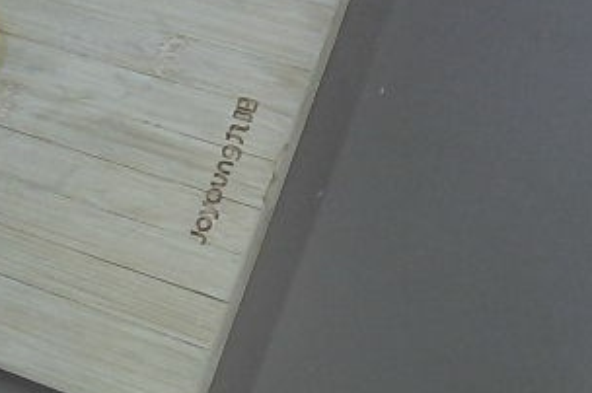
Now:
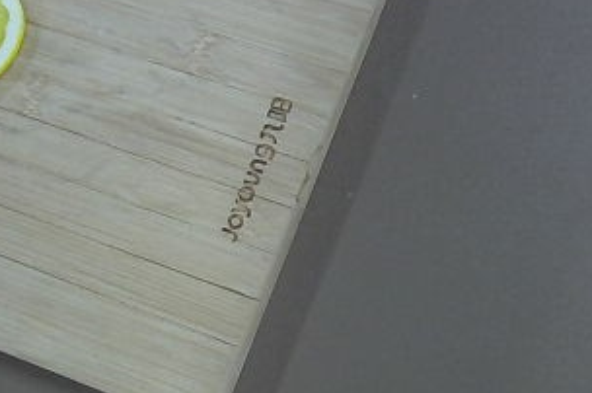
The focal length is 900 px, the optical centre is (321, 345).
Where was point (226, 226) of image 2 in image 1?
[195, 229]
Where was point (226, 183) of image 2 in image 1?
[194, 186]
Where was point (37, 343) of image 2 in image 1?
[12, 351]
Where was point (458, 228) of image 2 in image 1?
[428, 224]
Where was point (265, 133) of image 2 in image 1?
[231, 134]
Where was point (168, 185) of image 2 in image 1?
[137, 190]
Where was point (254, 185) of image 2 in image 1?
[221, 187]
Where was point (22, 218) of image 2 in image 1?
out of view
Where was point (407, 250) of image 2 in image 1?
[378, 247]
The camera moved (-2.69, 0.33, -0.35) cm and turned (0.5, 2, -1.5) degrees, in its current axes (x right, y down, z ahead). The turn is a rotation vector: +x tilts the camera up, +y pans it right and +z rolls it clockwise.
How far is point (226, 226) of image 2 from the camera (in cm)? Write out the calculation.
Match in image 1: (195, 229)
Lens distortion: small
With the camera's turn undone = (195, 229) rotated by (-0.5, -2, 1.5) degrees = (166, 233)
Disparity in x = 166 - 226 = -60 px
Pixels from centre = 166 - 321 = -155 px
Depth = (focal length · move right - pixels from centre · move ahead) / disparity = (900 · (-2.69) - (-155) · (-0.35)) / (-60) = (-2421 - 54.25) / (-60) = -2475.25 / (-60) = 41.3 cm
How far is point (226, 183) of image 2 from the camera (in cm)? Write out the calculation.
Match in image 1: (194, 186)
Lens distortion: small
With the camera's turn undone = (194, 186) rotated by (-0.5, -2, 1.5) degrees = (166, 190)
Disparity in x = 166 - 226 = -60 px
Pixels from centre = 166 - 321 = -155 px
Depth = (focal length · move right - pixels from centre · move ahead) / disparity = (900 · (-2.69) - (-155) · (-0.35)) / (-60) = (-2421 - 54.25) / (-60) = -2475.25 / (-60) = 41.3 cm
